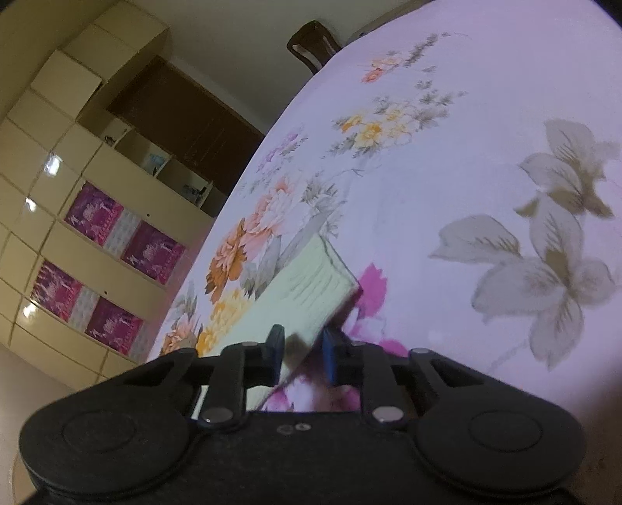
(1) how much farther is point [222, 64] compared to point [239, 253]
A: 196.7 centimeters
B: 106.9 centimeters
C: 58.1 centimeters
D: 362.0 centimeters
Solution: A
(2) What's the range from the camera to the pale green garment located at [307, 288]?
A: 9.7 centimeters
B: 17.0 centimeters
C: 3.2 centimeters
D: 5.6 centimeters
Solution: B
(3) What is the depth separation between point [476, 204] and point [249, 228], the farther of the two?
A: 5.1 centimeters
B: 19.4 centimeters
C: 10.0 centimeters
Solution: B
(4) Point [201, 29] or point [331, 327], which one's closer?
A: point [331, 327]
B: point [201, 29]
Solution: A
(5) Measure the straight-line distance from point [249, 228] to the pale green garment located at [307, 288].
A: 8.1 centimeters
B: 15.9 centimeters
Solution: B
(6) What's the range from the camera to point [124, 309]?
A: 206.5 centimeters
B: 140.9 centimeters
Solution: A
